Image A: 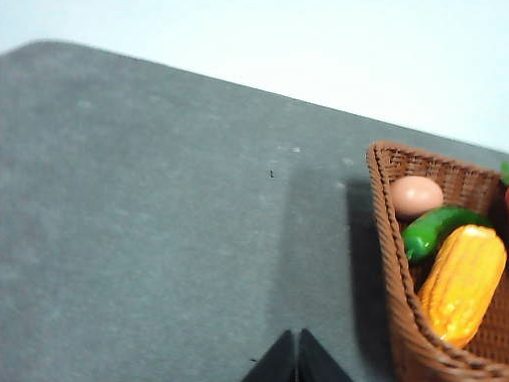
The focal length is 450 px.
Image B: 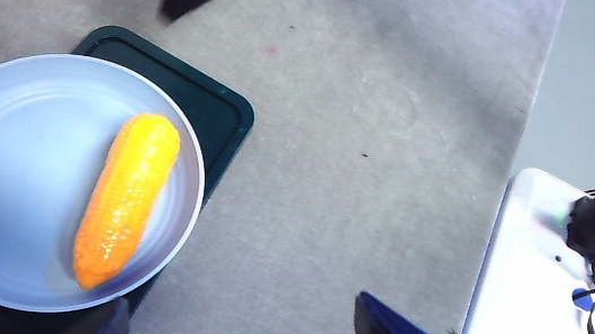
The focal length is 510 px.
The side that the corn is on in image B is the left.
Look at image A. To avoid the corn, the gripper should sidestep left.
